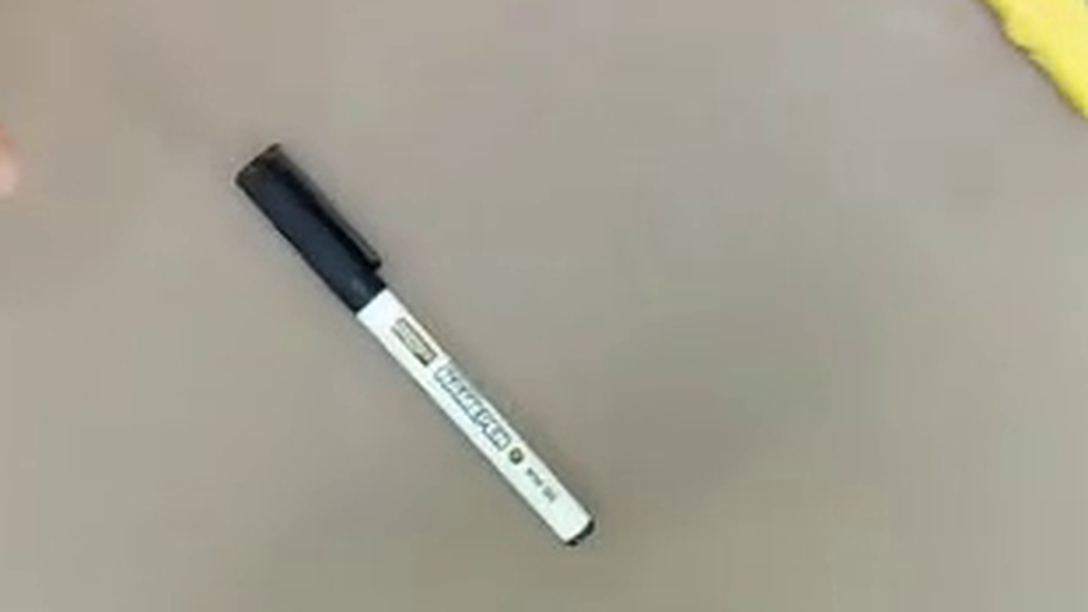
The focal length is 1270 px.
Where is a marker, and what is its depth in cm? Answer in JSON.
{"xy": [302, 215], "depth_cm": 33.6}
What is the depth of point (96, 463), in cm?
37.1
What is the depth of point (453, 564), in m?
0.36
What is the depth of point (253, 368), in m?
0.36
